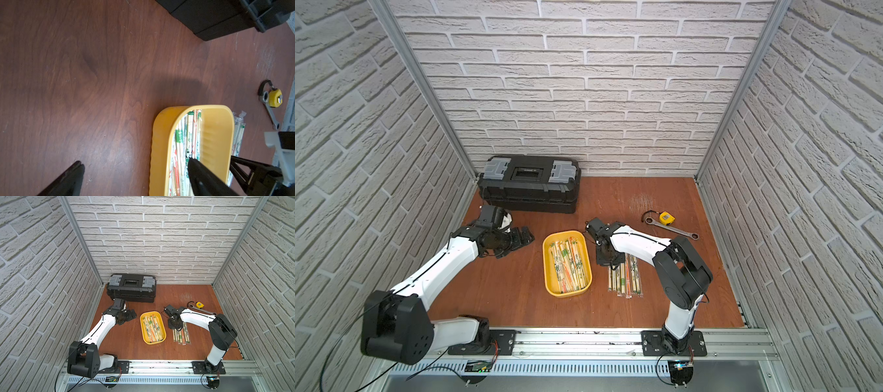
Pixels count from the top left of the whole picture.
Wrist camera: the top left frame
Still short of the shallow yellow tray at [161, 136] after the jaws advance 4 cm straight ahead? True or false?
true
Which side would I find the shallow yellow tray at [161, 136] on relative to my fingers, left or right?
The shallow yellow tray at [161, 136]? right.
